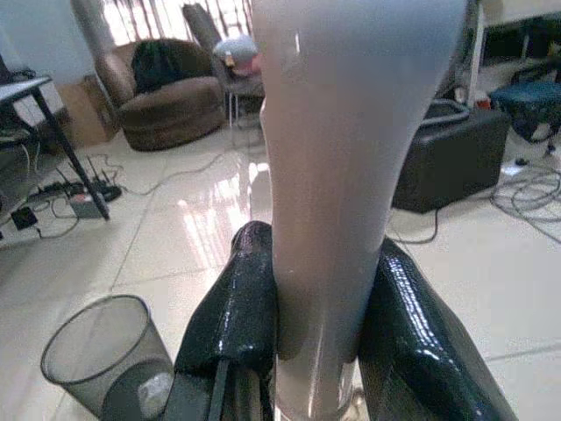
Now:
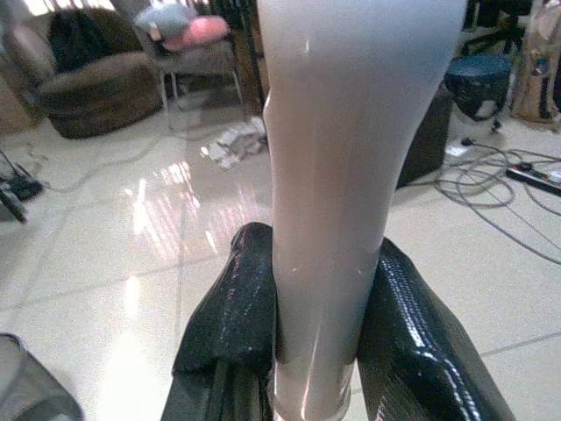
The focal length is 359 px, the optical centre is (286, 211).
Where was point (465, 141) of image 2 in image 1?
[520, 161]
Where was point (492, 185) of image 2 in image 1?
[548, 202]
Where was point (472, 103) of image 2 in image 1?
[527, 126]
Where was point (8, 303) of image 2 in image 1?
[100, 284]
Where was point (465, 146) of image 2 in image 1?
[520, 165]
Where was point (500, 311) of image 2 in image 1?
out of view
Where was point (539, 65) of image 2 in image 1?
out of view
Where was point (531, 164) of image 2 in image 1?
out of view
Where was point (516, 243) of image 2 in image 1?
out of view
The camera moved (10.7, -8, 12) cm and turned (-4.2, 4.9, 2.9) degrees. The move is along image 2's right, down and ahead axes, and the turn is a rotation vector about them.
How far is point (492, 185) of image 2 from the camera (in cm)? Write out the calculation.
Match in image 1: (548, 202)
Lens distortion: small
Corrected for the turn = (548, 202) rotated by (4.2, -4.9, -2.9) degrees = (504, 165)
Parallax in y = 165 - 185 = -20 px
Pixels from centre = 165 - 211 = -46 px
Depth = (focal length · move down - pixels from centre · move ahead) / parallax = (359 · (-8) - (-46) · 12) / (-20) = (-2872 - (-552)) / (-20) = -2320 / (-20) = 116.0 cm
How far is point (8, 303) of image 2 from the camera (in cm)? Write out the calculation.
Match in image 1: (100, 284)
Lens distortion: small
Corrected for the turn = (100, 284) rotated by (4.2, -4.9, -2.9) degrees = (66, 270)
Parallax in x = 66 - 8 = 58 px
Pixels from centre = 66 - 286 = -220 px
Depth = (focal length · move right - pixels from centre · move ahead) / parallax = (359 · 10.7 - (-220) · 12) / 58 = (3841.3 - (-2640)) / 58 = 6481.3 / 58 = 111.7 cm
